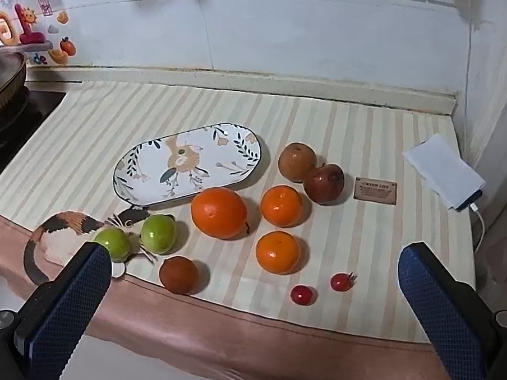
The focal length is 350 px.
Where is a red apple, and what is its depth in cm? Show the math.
Pixel: (323, 183)
Edges: (308, 197), (343, 173)
Size in the image = √((343 - 308)² + (197 - 173)²) = 42 px
Actual size ≈ 6.9 cm
Distance from the camera = focal length × actual size / size in the image = 350 × 6.9 / 42 = 57.5 cm
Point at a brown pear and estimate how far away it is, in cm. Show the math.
Pixel: (298, 162)
Edges: (282, 175), (310, 148)
Size in the image = √((310 - 282)² + (175 - 148)²) = 39 px
Actual size ≈ 6.5 cm
Distance from the camera = focal length × actual size / size in the image = 350 × 6.5 / 39 = 58.3 cm
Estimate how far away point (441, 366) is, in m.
0.347
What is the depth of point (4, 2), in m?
0.791
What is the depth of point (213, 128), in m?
0.684
